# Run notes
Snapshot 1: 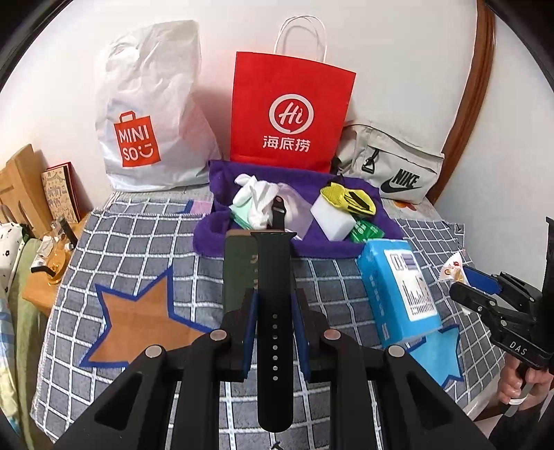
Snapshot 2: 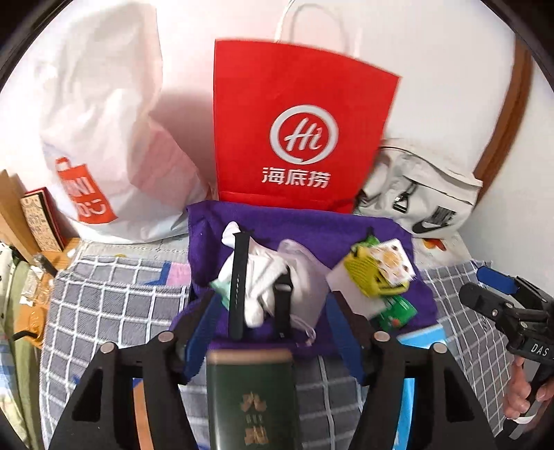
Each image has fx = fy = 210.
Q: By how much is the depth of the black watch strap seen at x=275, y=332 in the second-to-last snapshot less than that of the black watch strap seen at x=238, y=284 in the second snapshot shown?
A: 0.116 metres.
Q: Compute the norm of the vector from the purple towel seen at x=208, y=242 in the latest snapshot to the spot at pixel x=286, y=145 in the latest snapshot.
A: Around 0.164 metres.
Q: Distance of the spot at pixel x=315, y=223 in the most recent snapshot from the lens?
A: Around 0.335 metres.
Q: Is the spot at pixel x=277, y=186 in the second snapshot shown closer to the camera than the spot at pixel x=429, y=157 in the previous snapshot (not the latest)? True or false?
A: True.
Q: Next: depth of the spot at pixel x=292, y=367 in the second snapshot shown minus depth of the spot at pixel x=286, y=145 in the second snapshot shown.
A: Around -0.084 metres.
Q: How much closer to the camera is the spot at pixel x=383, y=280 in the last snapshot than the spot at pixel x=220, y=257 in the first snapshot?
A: 0.078 metres.
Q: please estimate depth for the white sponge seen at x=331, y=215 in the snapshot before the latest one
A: Around 0.347 metres.
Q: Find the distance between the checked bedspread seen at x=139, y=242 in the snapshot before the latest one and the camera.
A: Around 0.296 metres.
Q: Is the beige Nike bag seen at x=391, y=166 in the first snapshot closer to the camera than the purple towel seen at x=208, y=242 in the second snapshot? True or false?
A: False.
